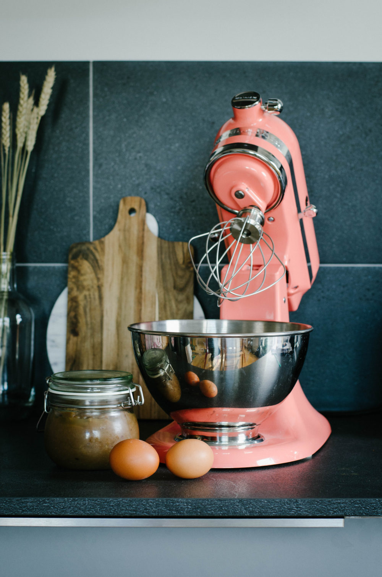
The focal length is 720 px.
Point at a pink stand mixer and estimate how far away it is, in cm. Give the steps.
Position in the image: (247, 305)
Endpoints: (230, 467), (259, 94)
Span in the image = sqrt((259 - 230)^2 + (467 - 94)^2) = 374 px
Real span: about 46.7 cm
Distance = focal length * real span / span in the image = 720 * 46.7 / 374 = 89.9 cm
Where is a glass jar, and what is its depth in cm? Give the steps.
Position in the image: (89, 416)
Endpoints: (56, 464), (120, 371)
Span in the image = sqrt((120 - 56)^2 + (464 - 371)^2) = 113 px
Real span: about 13.0 cm
Distance = focal length * real span / span in the image = 720 * 13.0 / 113 = 82.8 cm
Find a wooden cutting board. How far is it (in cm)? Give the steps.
Position in the image: (125, 294)
Endpoints: (104, 368), (142, 198)
Span in the image = sqrt((142 - 104)^2 + (368 - 198)^2) = 174 px
Real span: about 27.2 cm
Distance = focal length * real span / span in the image = 720 * 27.2 / 174 = 112.6 cm
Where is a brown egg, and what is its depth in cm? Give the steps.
Position in the image: (134, 459)
Endpoints: (109, 456), (159, 462)
Span in the image = sqrt((159 - 109)^2 + (462 - 456)^2) = 50 px
Real span: about 5.5 cm
Distance = focal length * real span / span in the image = 720 * 5.5 / 50 = 79.2 cm
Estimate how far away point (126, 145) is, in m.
1.163
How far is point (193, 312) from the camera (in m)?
1.132
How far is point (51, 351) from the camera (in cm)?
115.0
